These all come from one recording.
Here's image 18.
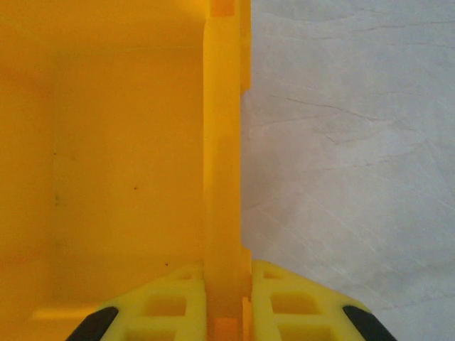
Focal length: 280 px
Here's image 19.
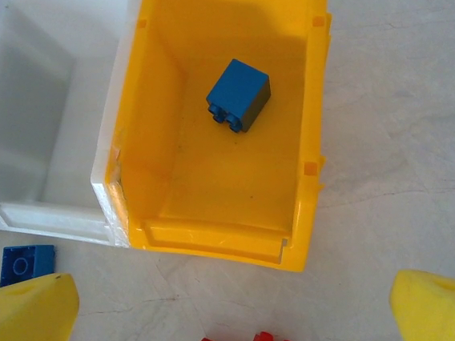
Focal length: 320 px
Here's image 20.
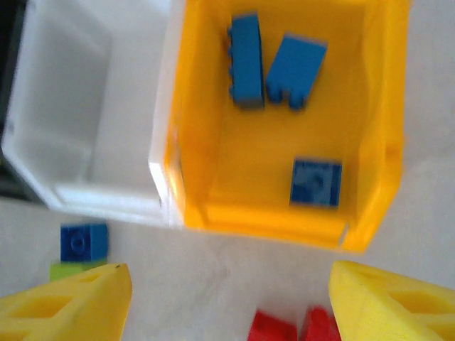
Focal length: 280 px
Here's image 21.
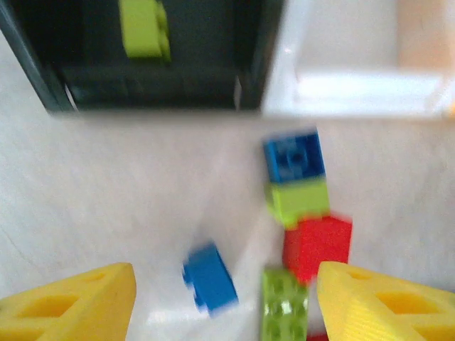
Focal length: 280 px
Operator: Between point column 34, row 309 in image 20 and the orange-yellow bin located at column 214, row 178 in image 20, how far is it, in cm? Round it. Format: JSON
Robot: {"estimate_cm": 16}
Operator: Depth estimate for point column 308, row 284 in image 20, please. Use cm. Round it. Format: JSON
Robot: {"estimate_cm": 21}
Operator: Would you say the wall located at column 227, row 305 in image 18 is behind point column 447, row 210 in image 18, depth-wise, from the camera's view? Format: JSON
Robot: {"estimate": false}
